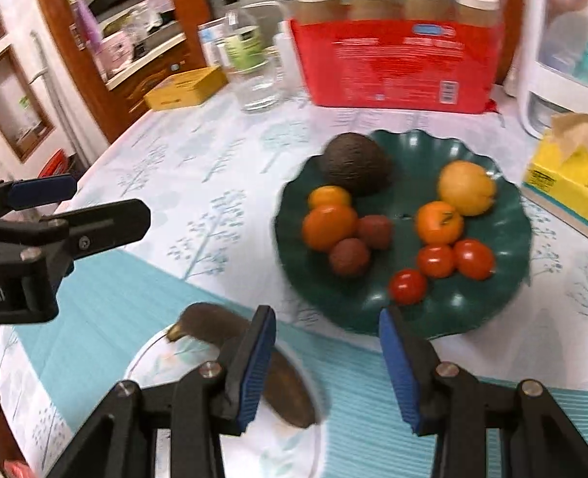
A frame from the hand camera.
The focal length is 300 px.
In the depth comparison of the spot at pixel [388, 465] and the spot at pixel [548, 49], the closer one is the spot at pixel [388, 465].
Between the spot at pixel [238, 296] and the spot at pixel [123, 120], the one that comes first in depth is the spot at pixel [238, 296].
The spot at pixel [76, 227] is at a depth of 9 cm.
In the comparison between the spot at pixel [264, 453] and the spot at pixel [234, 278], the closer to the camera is the spot at pixel [264, 453].
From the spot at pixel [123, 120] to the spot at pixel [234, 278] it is 135 cm.
